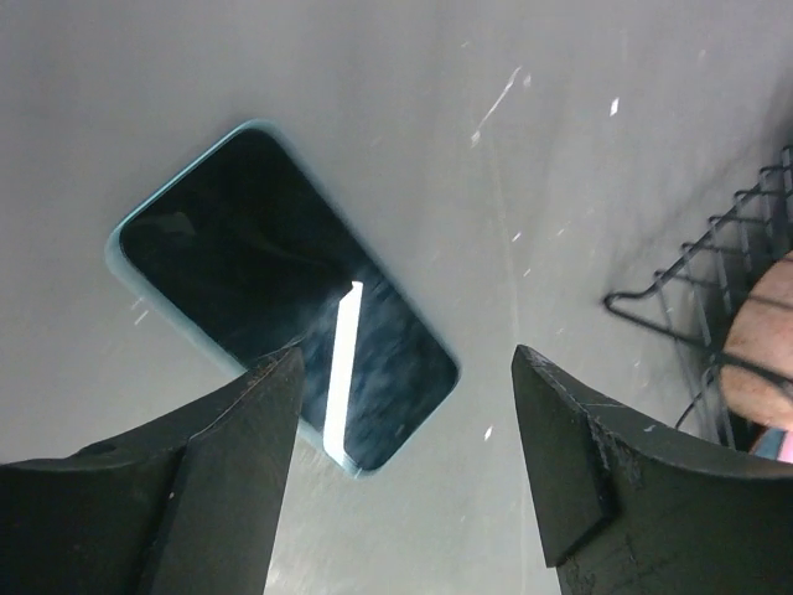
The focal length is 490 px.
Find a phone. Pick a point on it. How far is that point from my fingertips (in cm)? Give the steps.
Where the fingertips would meet: pixel (405, 360), depth: about 14.9 cm
Phone: pixel (238, 251), depth: about 17.6 cm
Forward = object depth - fingertip depth = 17.6 - 14.9 = 2.7 cm
Right of the fingertips: about -6.1 cm
Down from the fingertips: about -3.6 cm
Total distance = sqrt(forward^2 + right^2 + down^2) = sqrt(2.7^2 + (-6.1)^2 + (-3.6)^2) = 7.6 cm
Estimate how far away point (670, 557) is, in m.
0.063
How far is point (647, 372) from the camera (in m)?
0.323
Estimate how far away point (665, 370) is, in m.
0.332
